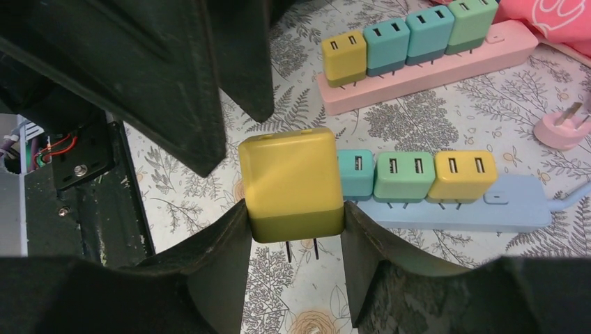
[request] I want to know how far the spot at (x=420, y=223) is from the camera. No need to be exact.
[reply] Somewhere near 25 centimeters.
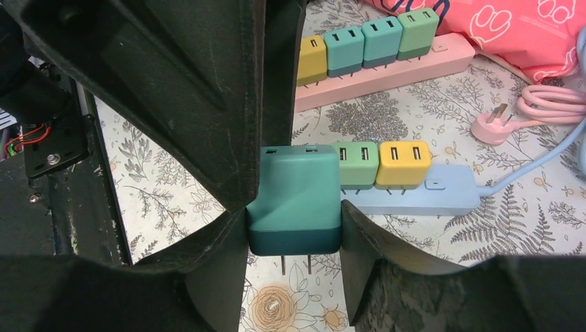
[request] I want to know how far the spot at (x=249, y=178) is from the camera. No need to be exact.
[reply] Somewhere near 10 centimeters.
